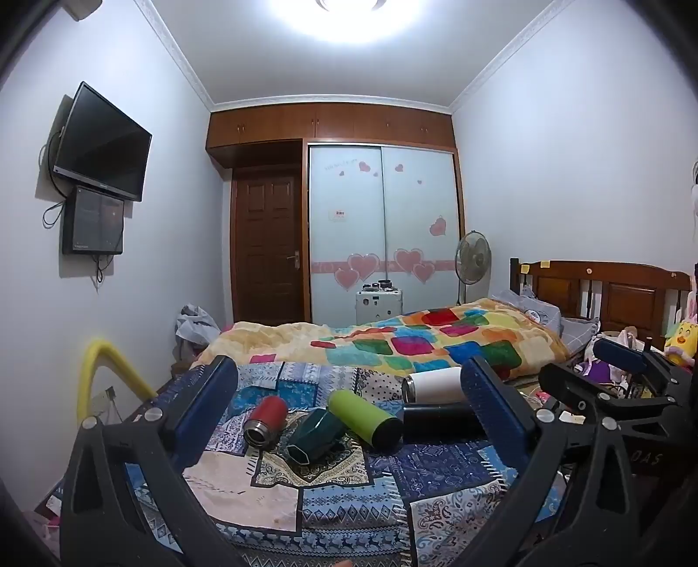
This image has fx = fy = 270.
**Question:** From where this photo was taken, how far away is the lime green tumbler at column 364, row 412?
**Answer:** around 42.3cm

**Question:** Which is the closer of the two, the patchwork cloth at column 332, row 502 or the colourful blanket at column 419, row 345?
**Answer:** the patchwork cloth

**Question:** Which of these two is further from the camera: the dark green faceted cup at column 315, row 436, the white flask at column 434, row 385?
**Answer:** the white flask

